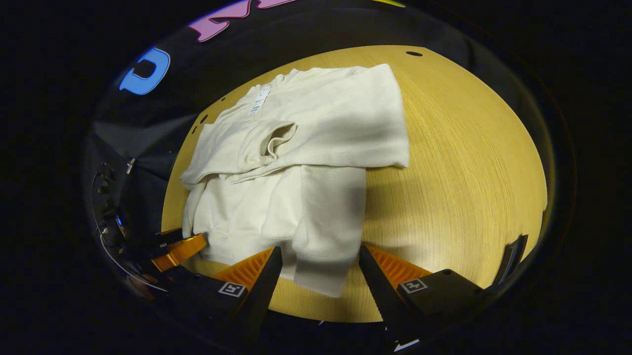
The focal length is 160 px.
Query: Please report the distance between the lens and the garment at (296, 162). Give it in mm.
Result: Around 184 mm.
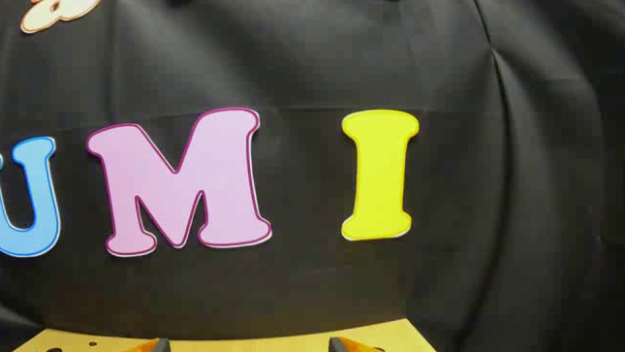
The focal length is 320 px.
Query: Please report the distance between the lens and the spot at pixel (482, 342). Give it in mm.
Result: Around 672 mm.
